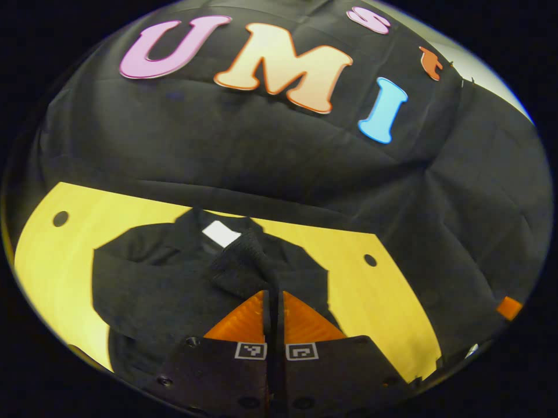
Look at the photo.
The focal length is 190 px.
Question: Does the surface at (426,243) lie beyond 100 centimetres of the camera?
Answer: No.

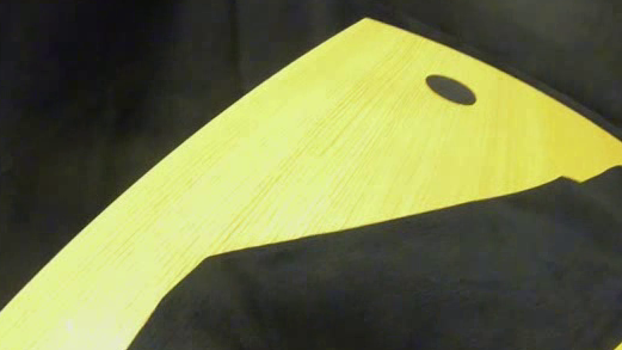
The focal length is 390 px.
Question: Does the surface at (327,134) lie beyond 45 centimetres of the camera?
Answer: No.

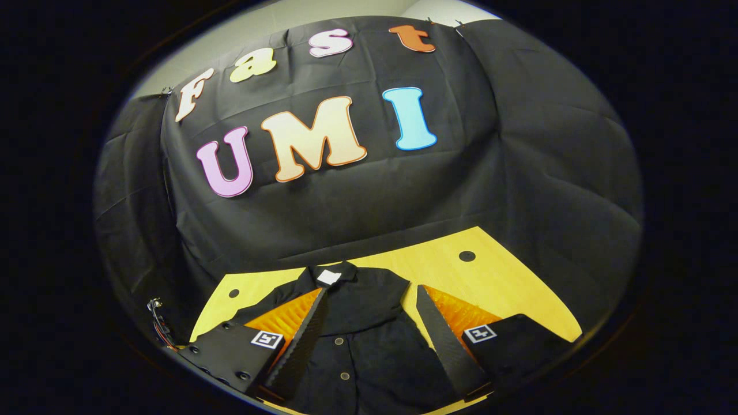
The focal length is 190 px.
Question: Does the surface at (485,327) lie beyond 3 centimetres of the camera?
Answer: Yes.

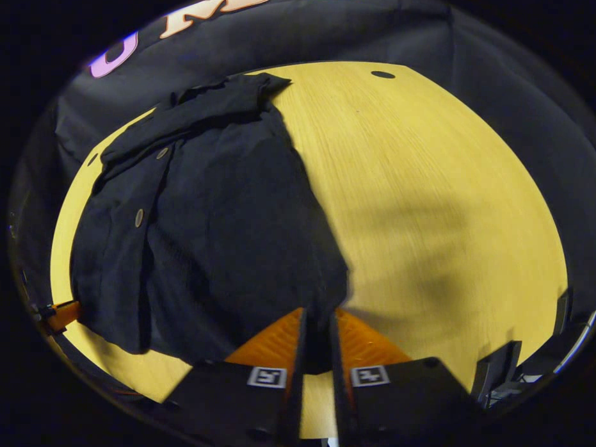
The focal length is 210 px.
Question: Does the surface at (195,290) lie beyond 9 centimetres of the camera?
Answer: Yes.

